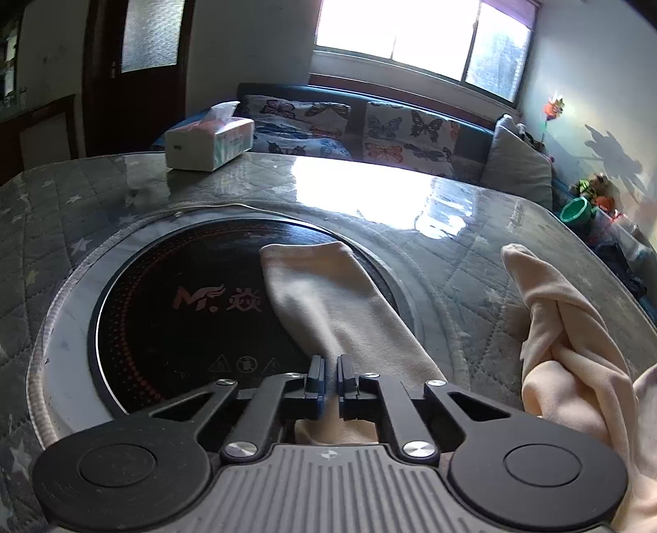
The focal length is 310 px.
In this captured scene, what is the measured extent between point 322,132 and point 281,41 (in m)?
0.697

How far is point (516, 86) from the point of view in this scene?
84.55 inches

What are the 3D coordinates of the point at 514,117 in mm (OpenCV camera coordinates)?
(1838, -1710, 2290)

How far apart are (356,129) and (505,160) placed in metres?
1.068

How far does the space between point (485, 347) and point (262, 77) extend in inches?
76.98

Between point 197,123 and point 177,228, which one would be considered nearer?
point 177,228

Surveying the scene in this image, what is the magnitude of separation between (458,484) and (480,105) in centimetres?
311.5

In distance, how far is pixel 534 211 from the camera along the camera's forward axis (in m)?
0.523

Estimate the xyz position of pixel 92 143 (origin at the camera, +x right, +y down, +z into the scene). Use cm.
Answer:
(-183.2, -110.2, 158.5)

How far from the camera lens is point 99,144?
1638mm

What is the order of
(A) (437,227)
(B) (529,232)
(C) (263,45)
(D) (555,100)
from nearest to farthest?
(A) (437,227)
(B) (529,232)
(C) (263,45)
(D) (555,100)

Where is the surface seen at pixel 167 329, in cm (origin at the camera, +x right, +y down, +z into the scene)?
(-10.7, 2.8, 17.6)

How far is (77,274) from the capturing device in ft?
0.622

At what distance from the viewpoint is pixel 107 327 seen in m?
0.164

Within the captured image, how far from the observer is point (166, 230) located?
25.6cm

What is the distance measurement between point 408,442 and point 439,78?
2.923m

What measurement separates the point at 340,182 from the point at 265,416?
0.376 m

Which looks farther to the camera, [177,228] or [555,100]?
[555,100]

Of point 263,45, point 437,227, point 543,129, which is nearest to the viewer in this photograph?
point 437,227

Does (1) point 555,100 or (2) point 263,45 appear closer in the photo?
(2) point 263,45

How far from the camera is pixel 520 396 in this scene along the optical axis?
0.572 feet

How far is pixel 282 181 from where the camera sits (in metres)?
0.375

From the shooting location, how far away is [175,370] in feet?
0.511
